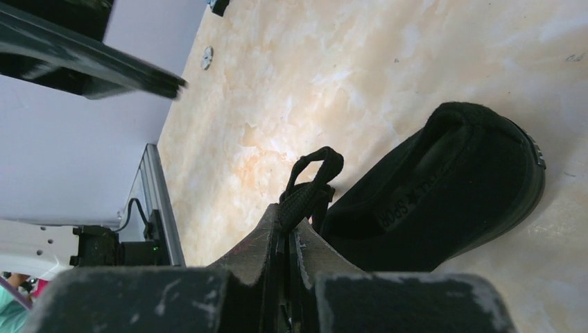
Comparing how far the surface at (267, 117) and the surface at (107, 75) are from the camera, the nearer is the surface at (107, 75).
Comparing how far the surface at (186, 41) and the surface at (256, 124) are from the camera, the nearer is the surface at (256, 124).
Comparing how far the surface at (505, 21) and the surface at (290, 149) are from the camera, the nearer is the surface at (505, 21).
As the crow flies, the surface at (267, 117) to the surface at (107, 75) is 25.6 cm.
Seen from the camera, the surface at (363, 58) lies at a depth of 24.5 cm.
